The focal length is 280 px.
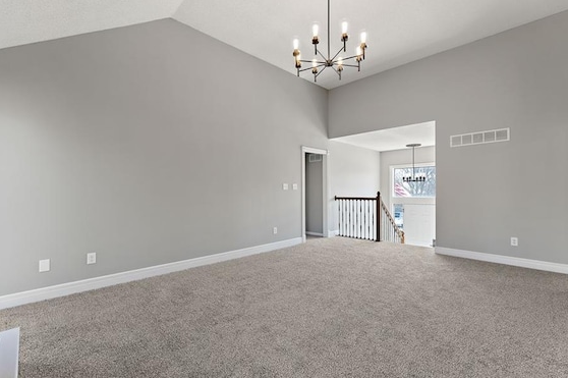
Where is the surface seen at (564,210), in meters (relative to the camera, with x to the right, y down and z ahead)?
(3.95, 0.30, 3.82)

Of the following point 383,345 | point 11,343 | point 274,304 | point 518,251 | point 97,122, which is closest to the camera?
point 11,343

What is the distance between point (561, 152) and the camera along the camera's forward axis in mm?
3834

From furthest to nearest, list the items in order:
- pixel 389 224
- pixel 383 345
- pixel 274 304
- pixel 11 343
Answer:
pixel 389 224 → pixel 274 304 → pixel 383 345 → pixel 11 343

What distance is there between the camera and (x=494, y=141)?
4.44m

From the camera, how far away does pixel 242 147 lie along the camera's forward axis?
5.11 m

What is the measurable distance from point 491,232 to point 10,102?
6595mm

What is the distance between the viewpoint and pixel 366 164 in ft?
28.0

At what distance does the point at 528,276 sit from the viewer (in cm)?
367

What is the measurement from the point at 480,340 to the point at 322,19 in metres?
4.22

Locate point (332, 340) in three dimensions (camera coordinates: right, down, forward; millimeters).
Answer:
(382, 1189, 2178)

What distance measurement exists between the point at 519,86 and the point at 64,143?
628 cm

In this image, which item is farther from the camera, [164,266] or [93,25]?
[164,266]

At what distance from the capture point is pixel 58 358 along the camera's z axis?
2.05 m

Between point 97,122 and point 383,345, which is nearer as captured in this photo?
point 383,345

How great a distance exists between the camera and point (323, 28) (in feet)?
13.9

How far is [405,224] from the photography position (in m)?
9.01

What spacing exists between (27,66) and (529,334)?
540 centimetres

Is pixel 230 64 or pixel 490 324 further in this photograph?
pixel 230 64

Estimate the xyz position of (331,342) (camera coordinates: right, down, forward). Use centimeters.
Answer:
(37, 119, 215)

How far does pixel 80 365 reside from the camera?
196 centimetres

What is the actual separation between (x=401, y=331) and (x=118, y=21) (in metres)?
4.59

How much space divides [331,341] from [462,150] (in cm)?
424
